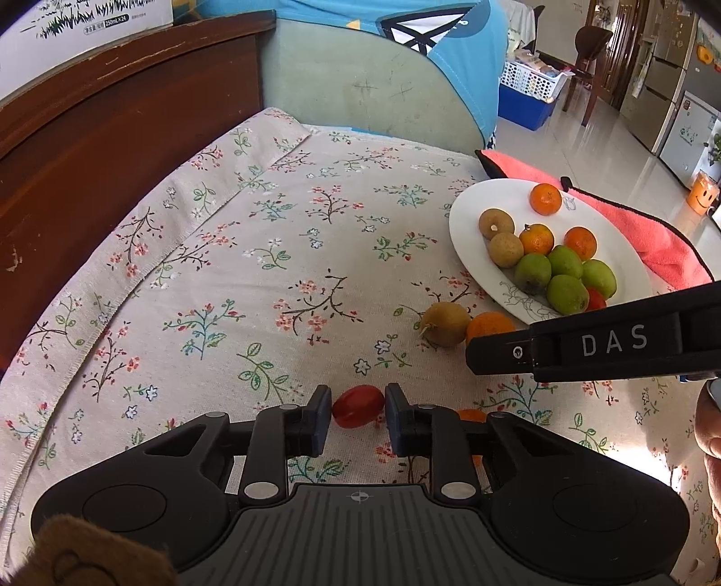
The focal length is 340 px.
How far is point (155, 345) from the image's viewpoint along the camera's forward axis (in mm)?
190

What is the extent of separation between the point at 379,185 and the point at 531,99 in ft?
5.180

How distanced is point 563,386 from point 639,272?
0.166 m

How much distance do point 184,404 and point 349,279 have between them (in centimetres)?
13.3

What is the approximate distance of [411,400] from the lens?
17.9 centimetres

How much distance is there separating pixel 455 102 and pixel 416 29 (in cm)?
10.6

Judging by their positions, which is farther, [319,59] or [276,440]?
[319,59]

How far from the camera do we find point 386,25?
286 mm

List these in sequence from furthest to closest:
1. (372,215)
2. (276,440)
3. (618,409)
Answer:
(372,215) → (618,409) → (276,440)

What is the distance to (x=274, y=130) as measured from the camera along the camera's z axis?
35.0 cm

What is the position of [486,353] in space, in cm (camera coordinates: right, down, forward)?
(5.7, 1.9, 14.5)

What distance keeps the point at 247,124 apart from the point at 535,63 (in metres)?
1.624

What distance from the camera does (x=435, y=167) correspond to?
1.180 feet

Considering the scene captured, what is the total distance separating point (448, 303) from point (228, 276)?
150 mm

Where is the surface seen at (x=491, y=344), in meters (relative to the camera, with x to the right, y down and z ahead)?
(0.059, 0.015, 0.144)

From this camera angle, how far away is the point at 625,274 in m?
0.240

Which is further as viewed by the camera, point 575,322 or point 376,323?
point 376,323

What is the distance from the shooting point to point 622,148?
162.1 cm

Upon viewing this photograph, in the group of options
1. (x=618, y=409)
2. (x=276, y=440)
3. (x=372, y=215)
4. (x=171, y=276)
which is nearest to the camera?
(x=276, y=440)

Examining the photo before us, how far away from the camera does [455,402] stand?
17.9cm

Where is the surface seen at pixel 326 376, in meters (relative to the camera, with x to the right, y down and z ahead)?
(-0.019, 0.036, 0.185)

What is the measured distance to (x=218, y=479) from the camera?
2.95 inches

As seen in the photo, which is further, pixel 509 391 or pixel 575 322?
pixel 509 391
